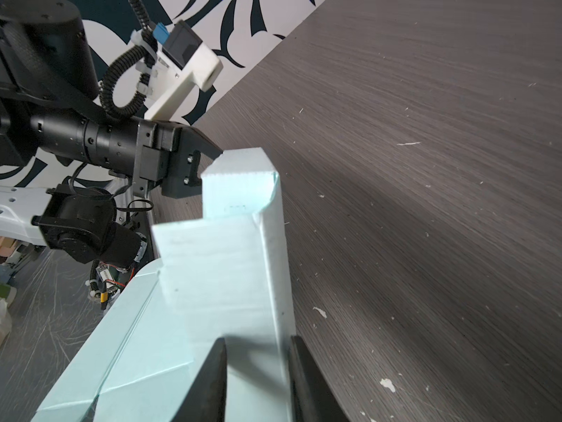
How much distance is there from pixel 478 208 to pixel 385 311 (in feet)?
0.413

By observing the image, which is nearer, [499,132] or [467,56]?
[499,132]

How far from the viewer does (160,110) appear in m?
0.212

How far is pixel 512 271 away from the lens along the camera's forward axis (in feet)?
0.683

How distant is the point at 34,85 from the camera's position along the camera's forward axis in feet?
0.551

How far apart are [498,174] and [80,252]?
508 mm

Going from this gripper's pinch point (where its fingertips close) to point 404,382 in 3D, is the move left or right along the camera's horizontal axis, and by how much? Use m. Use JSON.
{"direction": "right", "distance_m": 0.108}

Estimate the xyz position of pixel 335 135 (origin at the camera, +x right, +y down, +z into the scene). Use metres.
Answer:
(0.078, -0.103, 0.357)

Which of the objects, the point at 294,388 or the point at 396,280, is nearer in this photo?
the point at 294,388

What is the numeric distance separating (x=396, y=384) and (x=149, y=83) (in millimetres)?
331

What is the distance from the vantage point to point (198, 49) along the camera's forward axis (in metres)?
0.207

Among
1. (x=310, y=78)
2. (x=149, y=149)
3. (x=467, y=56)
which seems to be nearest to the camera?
(x=149, y=149)

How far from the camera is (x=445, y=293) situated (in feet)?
0.714

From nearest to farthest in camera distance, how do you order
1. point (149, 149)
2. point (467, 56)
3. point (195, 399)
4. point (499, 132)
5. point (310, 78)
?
point (195, 399)
point (149, 149)
point (499, 132)
point (467, 56)
point (310, 78)

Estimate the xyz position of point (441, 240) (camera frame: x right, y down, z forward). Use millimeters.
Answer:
(150, 26, 238)

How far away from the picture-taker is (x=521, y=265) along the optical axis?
208 millimetres

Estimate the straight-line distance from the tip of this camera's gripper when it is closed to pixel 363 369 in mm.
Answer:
164

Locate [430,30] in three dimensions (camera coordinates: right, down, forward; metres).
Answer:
(0.221, -0.253, 0.379)

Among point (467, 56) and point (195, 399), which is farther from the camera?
point (467, 56)

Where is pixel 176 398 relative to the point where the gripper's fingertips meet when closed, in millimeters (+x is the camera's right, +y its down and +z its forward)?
(-55, 57, 45)

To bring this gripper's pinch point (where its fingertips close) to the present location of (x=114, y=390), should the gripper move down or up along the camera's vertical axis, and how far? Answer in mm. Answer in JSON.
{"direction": "down", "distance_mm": 63}

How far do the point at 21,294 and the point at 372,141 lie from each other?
2.733 feet

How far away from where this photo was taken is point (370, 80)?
15.02 inches

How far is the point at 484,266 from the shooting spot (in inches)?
8.53

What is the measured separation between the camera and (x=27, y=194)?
286mm

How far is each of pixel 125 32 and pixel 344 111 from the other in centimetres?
48.1

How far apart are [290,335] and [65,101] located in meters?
0.241
